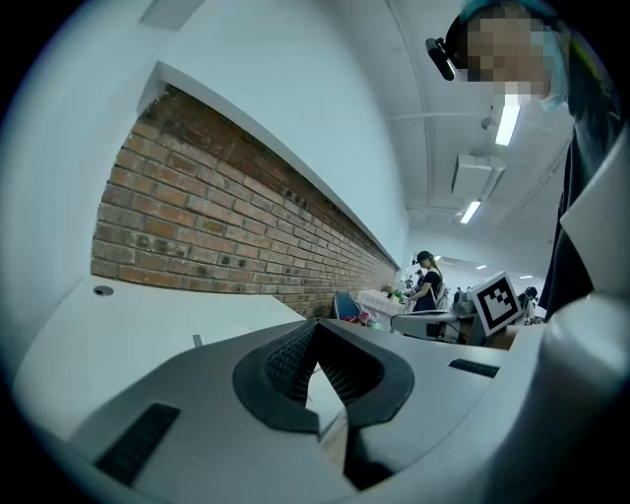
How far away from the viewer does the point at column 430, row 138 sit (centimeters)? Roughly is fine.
164 centimeters.

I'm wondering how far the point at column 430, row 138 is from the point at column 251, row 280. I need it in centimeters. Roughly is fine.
297 centimeters.

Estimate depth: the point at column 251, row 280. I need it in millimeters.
692 millimeters.

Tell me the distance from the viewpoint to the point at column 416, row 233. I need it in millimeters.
4153 millimeters.

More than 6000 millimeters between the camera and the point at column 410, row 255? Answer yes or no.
No.

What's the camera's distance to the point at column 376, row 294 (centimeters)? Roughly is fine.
207 centimeters.

